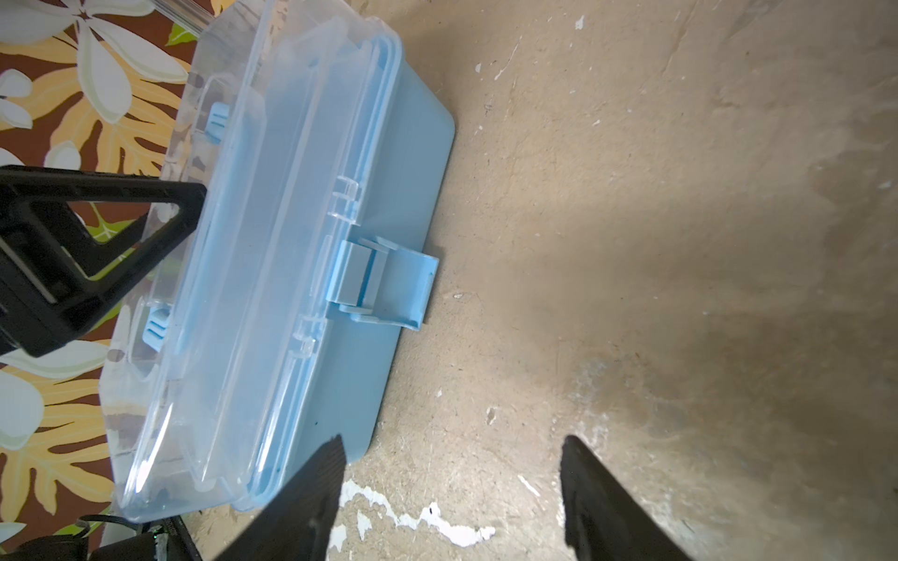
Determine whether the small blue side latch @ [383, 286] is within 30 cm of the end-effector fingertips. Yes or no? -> yes
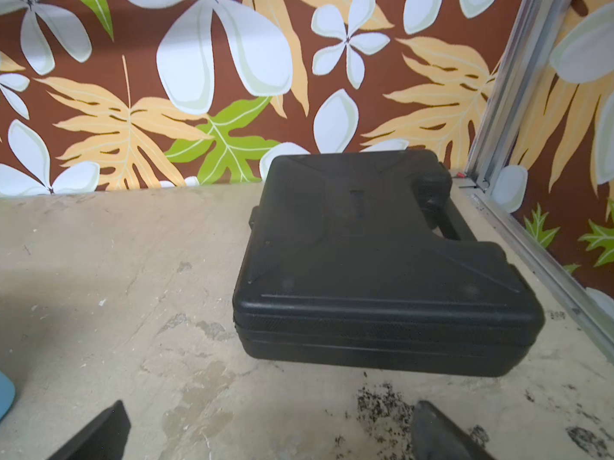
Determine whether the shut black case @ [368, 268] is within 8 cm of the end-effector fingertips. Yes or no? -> no
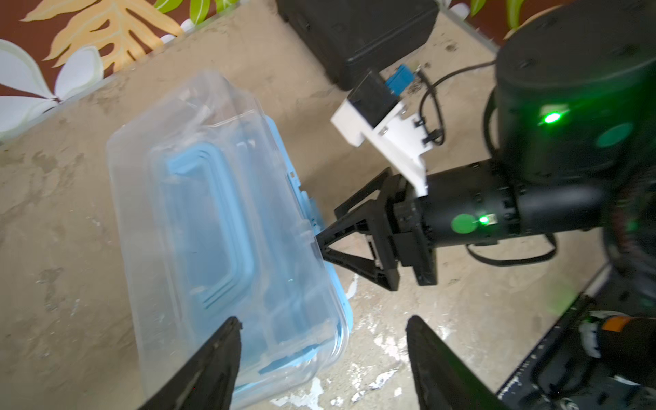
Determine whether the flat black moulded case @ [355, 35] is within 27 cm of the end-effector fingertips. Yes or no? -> no
